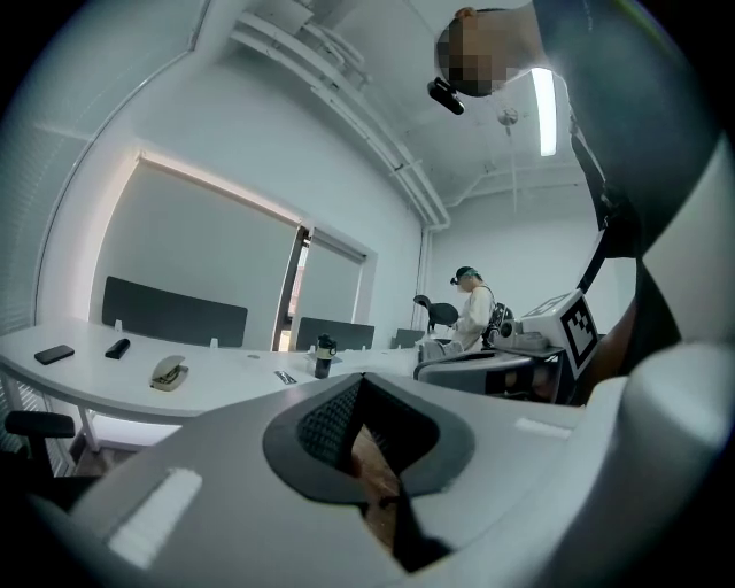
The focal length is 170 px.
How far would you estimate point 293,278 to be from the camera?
4.485ft

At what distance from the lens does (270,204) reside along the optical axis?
1.152 m

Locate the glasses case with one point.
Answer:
[168,372]

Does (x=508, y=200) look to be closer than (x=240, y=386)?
No

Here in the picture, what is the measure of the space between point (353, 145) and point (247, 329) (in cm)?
212.3

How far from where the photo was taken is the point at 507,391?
10.7 centimetres

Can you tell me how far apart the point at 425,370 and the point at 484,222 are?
337.6 cm

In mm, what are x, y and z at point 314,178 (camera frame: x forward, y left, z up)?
(1276, 408, 936)

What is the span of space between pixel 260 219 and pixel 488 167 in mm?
3324

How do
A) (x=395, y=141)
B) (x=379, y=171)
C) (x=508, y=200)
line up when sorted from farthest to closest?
(x=508, y=200)
(x=379, y=171)
(x=395, y=141)

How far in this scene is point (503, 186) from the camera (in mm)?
2229

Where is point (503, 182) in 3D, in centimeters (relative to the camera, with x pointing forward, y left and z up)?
(223.0, -246.0, 189.1)

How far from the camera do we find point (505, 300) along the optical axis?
214.2 centimetres

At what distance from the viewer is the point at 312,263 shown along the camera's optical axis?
1508mm

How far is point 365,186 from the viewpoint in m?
1.774

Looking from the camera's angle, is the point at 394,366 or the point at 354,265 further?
the point at 354,265

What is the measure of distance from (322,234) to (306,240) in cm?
17.2

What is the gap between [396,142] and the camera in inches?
59.64
